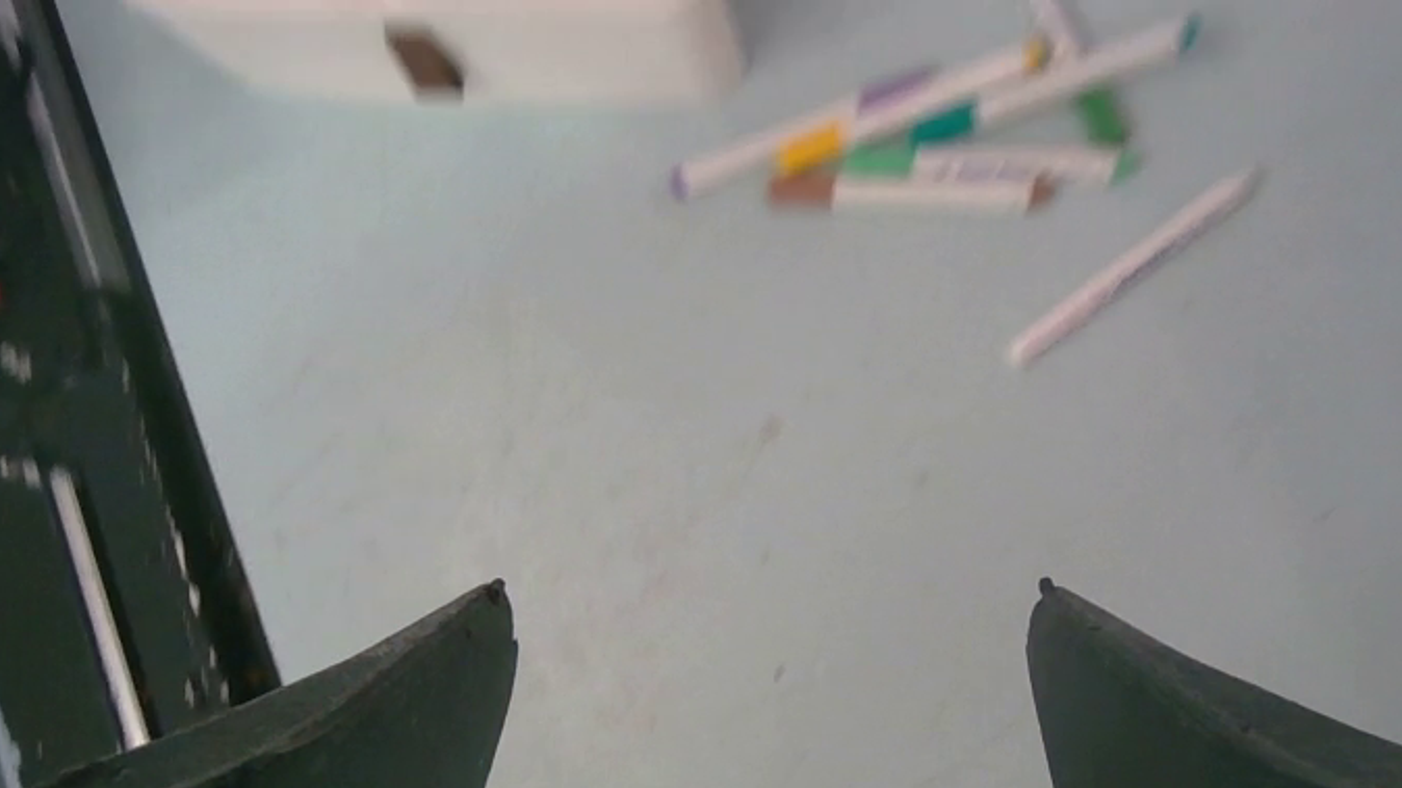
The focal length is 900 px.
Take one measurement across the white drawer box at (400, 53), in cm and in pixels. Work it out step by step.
Real size ≈ 25.7 cm
Edge pixels: (204, 53), (739, 53)
Size in pixels = 739 - 204 = 535 px
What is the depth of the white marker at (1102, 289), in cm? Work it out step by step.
Real size ≈ 13.4 cm
Edge pixels: (1010, 359), (1259, 171)
Size in pixels = sqrt((1259 - 1010)^2 + (359 - 171)^2) = 312 px
Depth = focal length * real size / size in pixels = 900 * 13.4 / 312 = 38.7 cm
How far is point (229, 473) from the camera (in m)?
0.444
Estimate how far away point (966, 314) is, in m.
0.397
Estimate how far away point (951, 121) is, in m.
0.397
